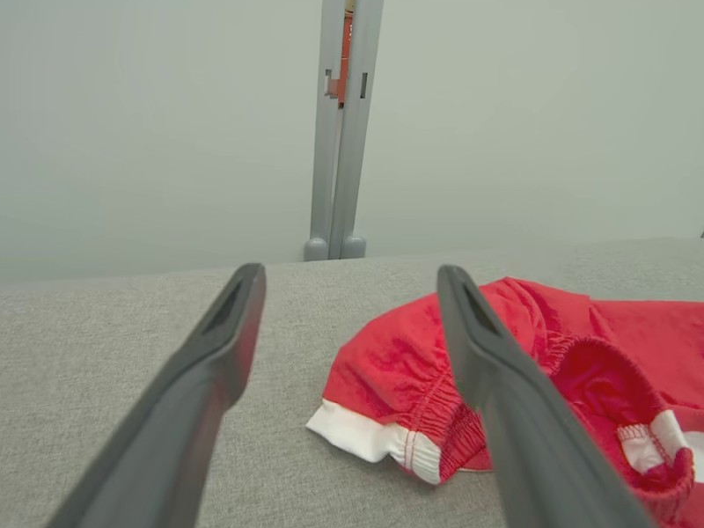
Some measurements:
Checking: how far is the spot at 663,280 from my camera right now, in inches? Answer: 17.5 inches
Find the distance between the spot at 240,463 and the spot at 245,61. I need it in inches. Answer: 19.2 inches
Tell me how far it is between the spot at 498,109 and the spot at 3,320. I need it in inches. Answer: 27.2 inches
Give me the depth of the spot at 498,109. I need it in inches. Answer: 27.1 inches
